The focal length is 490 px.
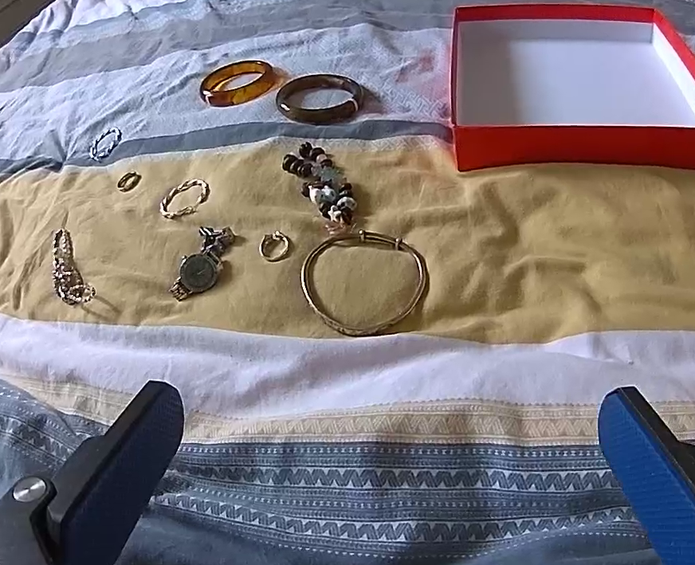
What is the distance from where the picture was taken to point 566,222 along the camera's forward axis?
27.2 centimetres

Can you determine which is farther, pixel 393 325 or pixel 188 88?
pixel 188 88

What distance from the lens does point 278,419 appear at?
0.221m

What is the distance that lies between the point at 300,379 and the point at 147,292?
4.97 inches

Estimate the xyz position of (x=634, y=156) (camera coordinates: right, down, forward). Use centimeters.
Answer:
(18.7, -8.1, 27.5)

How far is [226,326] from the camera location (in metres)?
0.274

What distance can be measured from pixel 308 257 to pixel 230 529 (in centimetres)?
16.0

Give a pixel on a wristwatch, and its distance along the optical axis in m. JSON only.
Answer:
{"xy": [201, 268], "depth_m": 0.298}

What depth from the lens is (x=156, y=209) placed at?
349 millimetres

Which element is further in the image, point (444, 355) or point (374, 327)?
point (374, 327)

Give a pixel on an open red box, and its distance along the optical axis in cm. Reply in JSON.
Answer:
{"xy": [594, 158], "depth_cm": 28.4}

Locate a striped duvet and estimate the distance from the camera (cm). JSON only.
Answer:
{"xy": [578, 261], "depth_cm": 25.6}

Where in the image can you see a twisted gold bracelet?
(184, 199)

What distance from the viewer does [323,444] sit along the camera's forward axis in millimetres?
203

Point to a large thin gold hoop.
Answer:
(362,292)

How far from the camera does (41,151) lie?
46.0 centimetres

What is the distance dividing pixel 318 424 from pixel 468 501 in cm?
7.2

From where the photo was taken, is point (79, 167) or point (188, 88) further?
point (188, 88)

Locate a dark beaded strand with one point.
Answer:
(320, 186)

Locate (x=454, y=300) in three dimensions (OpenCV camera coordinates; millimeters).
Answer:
(58, 10, 262)

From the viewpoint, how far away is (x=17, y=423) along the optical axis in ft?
0.734

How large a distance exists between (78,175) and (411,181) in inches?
12.23

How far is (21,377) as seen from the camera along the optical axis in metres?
0.274
